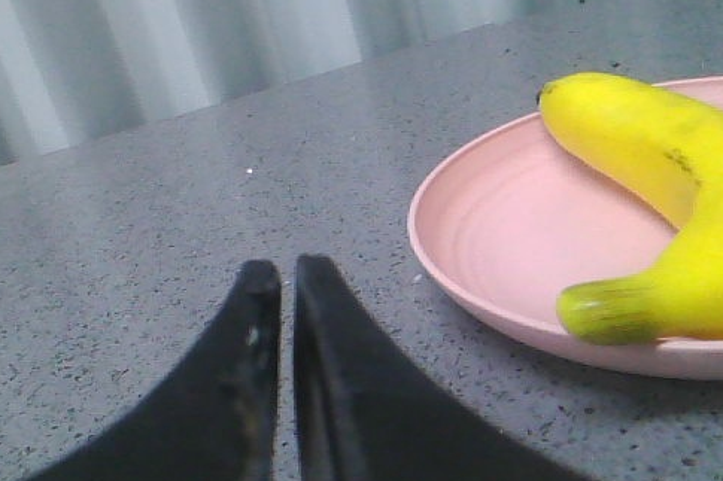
1. Looking at the image, does the pink plate at (506,240) sit to the right of the end effector?
yes
2. How far is the pink plate at (506,240) from where the picture was taken?
32.0 cm
